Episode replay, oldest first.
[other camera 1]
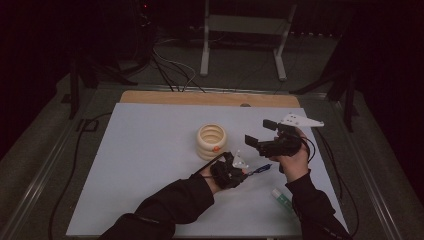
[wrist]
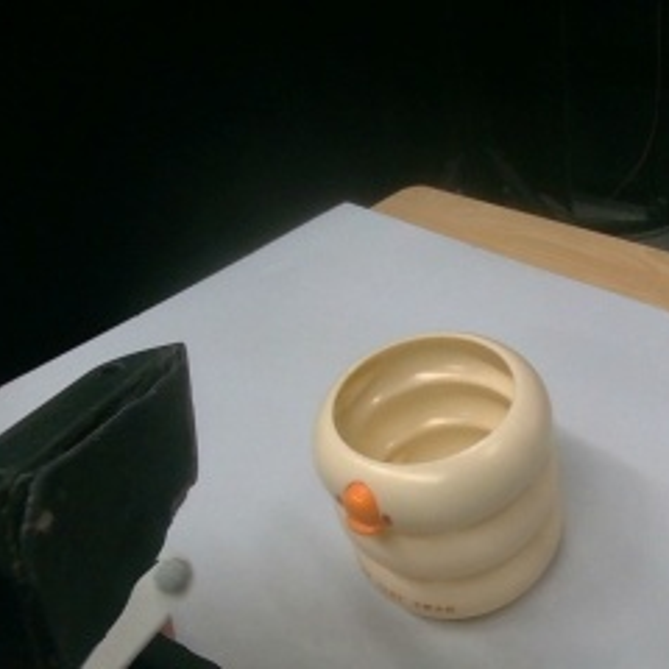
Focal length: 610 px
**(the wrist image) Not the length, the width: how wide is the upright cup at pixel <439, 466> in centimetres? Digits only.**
8.8

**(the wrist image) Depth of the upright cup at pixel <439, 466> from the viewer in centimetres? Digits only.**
22.2

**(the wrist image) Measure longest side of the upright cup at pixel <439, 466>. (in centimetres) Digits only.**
12.7

